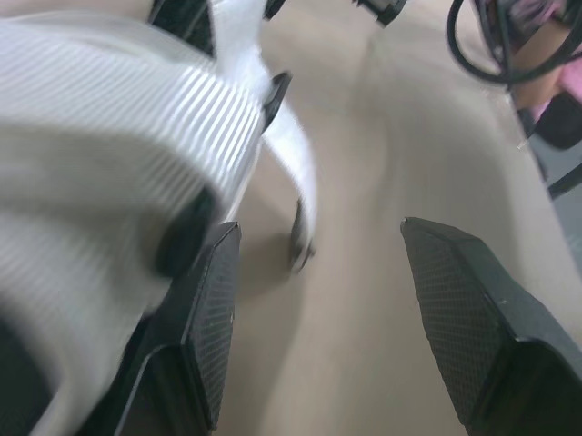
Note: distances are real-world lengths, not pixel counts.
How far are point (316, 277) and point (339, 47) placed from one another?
0.599 feet

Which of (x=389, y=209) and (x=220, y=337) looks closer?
(x=220, y=337)

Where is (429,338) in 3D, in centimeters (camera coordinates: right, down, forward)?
(3.3, 2.9, 8.6)

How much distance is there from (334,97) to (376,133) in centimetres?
3.3

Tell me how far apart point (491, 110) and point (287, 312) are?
0.245 metres

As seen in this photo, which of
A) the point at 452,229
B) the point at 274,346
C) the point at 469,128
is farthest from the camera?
the point at 469,128

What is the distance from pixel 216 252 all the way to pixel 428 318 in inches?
2.07

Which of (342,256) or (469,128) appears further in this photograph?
(469,128)

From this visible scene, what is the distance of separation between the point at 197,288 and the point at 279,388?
2.45 inches

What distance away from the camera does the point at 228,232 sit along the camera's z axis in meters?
0.082

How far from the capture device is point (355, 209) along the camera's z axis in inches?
6.50

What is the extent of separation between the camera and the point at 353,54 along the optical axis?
25.0 centimetres

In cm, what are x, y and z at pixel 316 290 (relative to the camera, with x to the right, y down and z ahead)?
(0.9, 2.7, 13.3)

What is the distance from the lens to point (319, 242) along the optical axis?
14.5cm

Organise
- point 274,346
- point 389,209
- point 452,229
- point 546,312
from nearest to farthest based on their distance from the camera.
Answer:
point 546,312, point 452,229, point 274,346, point 389,209

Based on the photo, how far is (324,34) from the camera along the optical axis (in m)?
0.252

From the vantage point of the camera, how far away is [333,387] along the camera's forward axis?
11.5 cm

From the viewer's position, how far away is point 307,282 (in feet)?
0.440

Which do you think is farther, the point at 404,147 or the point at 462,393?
the point at 404,147

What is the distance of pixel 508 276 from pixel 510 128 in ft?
0.827

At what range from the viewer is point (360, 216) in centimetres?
16.4

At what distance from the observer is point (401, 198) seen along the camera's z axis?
0.601 feet

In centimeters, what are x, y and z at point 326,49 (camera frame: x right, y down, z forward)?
(2.3, -11.4, 24.2)
